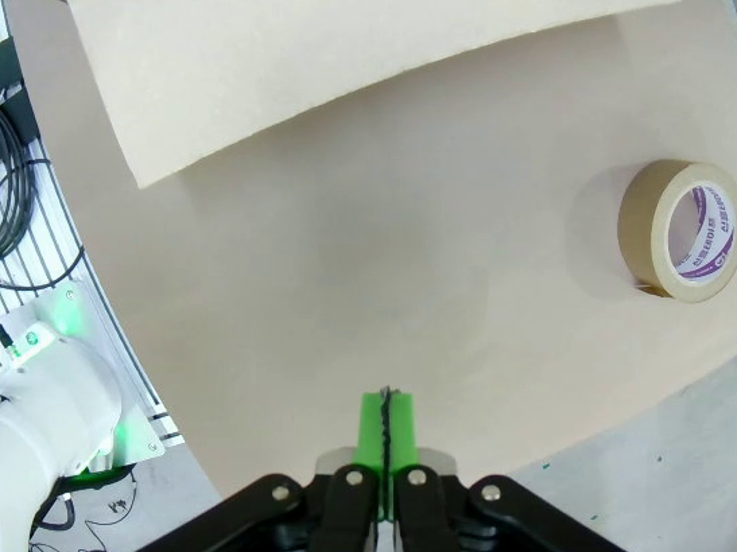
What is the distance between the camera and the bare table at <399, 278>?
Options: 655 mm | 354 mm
354 mm
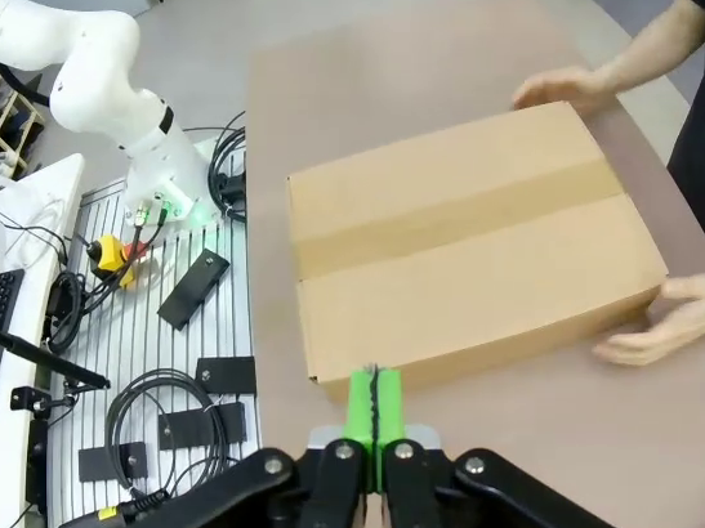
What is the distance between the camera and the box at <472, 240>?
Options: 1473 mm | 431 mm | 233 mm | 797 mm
431 mm
